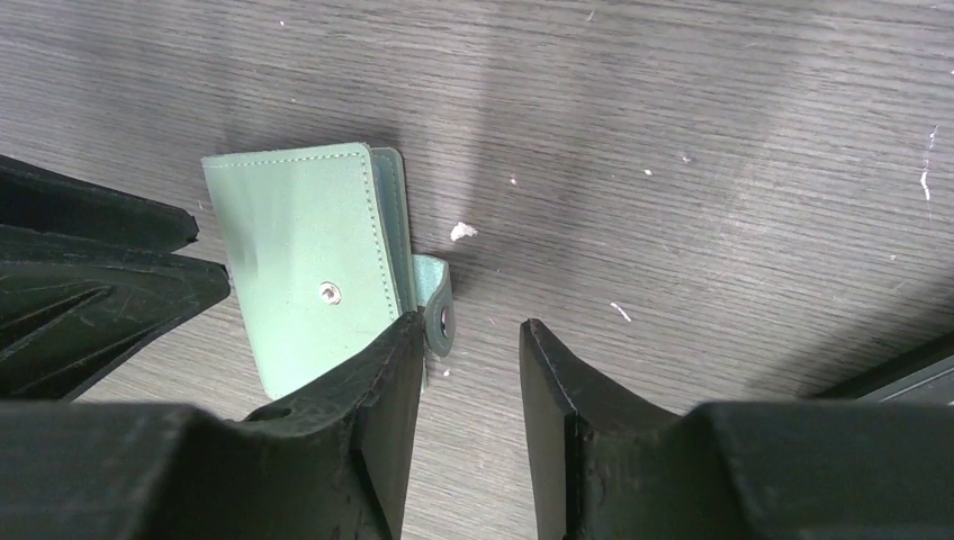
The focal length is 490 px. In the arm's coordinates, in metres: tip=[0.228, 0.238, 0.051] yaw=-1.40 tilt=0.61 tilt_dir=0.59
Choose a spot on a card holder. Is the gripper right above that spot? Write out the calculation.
Card holder: pixel (329, 276)
Where the gripper would land: (500, 283)
Error right in the picture ~ -0.059 m
Error up in the picture ~ 0.005 m
Picture right, in the arm's axes = (cos(yaw), sin(yaw)) = (cos(-1.40), sin(-1.40)) = (0.170, -0.985)
Picture up, in the arm's axes = (-sin(yaw), cos(yaw)) = (0.985, 0.170)
Move = error right * picture right + error up * picture up = -0.059 * (0.170, -0.985) + 0.005 * (0.985, 0.170) = (-0.005, 0.059) m
Goal = tip + move = (0.228, 0.238) + (-0.005, 0.059) = (0.223, 0.297) m
Distance to move = sqrt((-0.005)**2 + 0.059**2) = 0.059 m
Lined up (within 0.02 m)? 0.059 >= 0.02, so no
